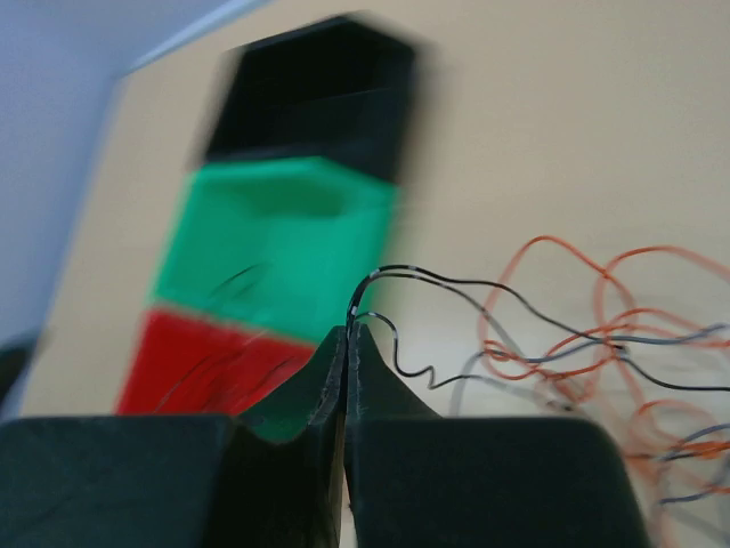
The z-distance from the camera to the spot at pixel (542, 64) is 312 mm.
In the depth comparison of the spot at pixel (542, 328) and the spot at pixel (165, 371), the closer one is the spot at pixel (542, 328).
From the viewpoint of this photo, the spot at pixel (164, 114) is 624 mm away.
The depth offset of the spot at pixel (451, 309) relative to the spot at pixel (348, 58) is -61 mm.
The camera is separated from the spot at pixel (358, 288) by 321 mm.
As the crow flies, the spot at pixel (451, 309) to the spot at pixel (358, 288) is 66 mm.
